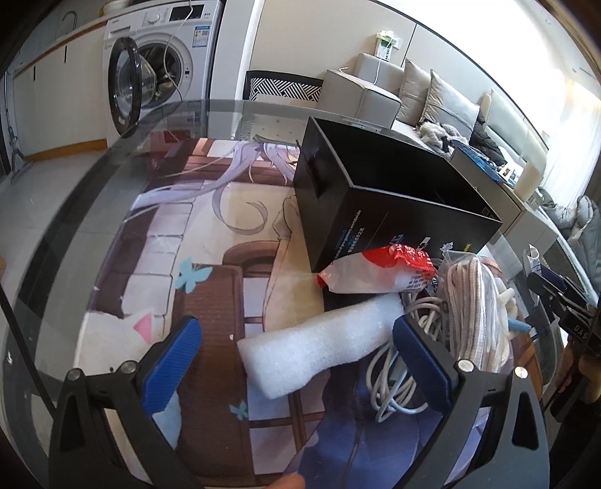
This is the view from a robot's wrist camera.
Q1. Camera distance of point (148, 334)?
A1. ~10.8 cm

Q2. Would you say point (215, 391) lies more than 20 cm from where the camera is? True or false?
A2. False

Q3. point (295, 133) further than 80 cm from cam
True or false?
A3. False

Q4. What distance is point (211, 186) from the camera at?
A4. ~20.7 cm

